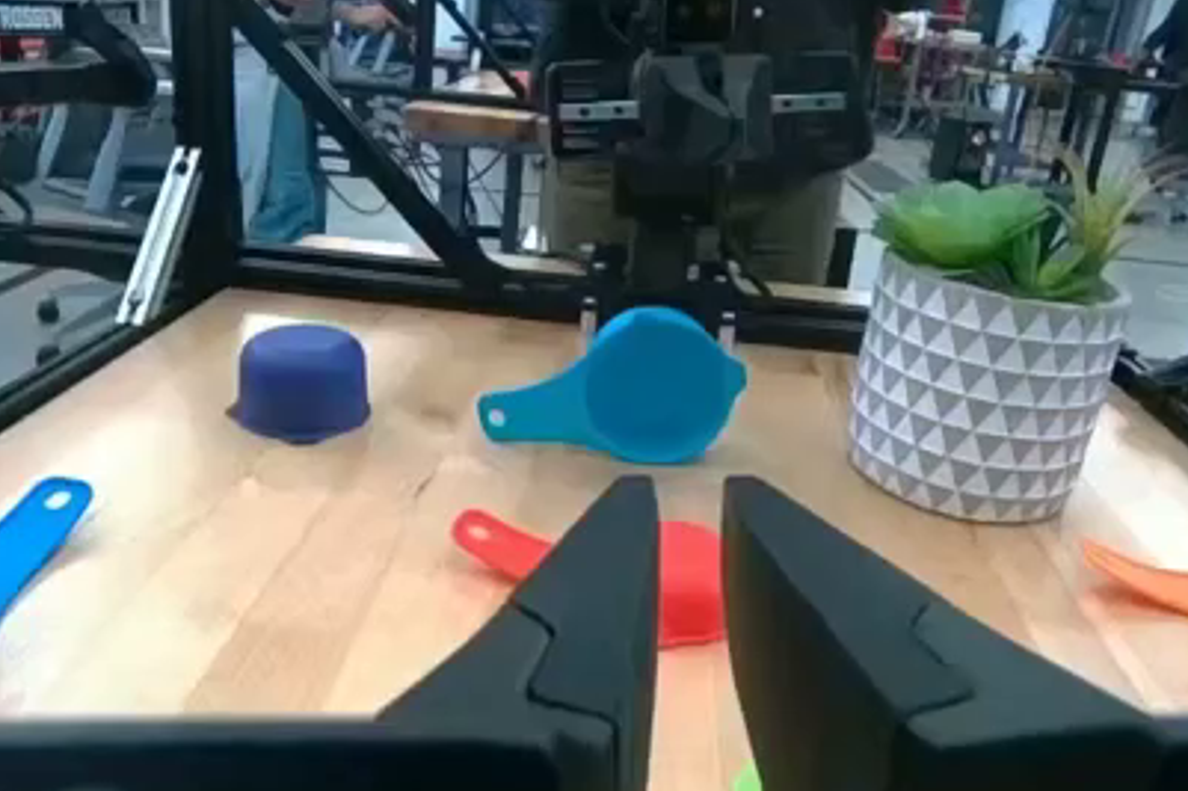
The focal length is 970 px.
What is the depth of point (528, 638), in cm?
6.8
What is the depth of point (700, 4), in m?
0.549
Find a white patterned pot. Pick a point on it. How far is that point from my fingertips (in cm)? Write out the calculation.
Where the fingertips would meet: at (707, 532), depth: about 10.9 cm
White patterned pot: at (982, 380), depth: about 48.8 cm
Ahead = object depth - fingertip depth = 48.8 - 10.9 = 37.9 cm
Right of the fingertips: about 17.6 cm
Down from the fingertips: about -1.2 cm
Total distance = sqrt(ahead^2 + right^2 + down^2) = sqrt(37.9^2 + 17.6^2 + (-1.2)^2) = 41.8 cm
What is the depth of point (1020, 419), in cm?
49.0
